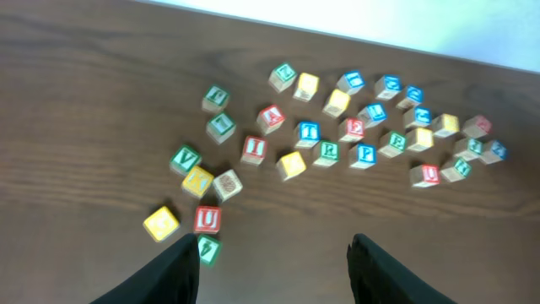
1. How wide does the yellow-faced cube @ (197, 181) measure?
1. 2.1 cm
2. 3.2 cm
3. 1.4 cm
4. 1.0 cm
2.
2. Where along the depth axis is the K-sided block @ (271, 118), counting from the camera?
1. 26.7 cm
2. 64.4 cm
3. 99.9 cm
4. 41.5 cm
4.
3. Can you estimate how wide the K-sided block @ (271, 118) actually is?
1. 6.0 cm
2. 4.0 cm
2.
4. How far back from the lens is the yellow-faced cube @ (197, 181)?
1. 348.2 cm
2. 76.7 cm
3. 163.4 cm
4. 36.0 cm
4.
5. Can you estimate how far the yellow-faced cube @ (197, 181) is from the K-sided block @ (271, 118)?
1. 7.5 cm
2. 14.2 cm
2.
